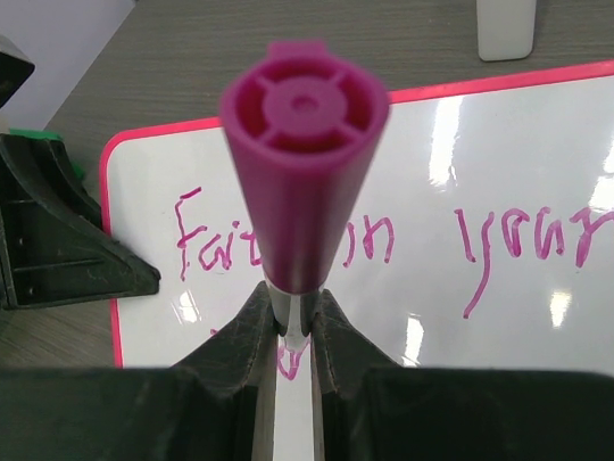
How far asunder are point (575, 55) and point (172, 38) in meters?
0.525

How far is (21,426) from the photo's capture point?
3.1 cm

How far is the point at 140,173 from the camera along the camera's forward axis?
278 millimetres

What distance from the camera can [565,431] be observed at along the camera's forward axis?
32mm

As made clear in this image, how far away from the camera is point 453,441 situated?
31 millimetres

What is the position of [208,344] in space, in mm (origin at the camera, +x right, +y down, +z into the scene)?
(-21, 24, 92)

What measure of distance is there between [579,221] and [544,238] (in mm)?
15

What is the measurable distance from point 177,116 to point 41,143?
11.12 inches

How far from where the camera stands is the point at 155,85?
612 mm

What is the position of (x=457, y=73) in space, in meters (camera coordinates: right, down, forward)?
(0.145, -0.151, 0.433)

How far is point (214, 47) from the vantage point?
1.991 ft

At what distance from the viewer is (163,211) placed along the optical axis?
27.3 centimetres

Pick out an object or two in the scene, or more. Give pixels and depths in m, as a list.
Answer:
- magenta marker (301, 141): 0.048 m
- whiteboard (529, 312): 0.196 m

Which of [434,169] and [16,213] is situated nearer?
[434,169]

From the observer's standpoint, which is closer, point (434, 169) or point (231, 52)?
point (434, 169)

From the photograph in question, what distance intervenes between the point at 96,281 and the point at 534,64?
0.406 m

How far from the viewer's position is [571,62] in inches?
15.49

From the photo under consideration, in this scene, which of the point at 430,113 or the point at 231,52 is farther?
the point at 231,52
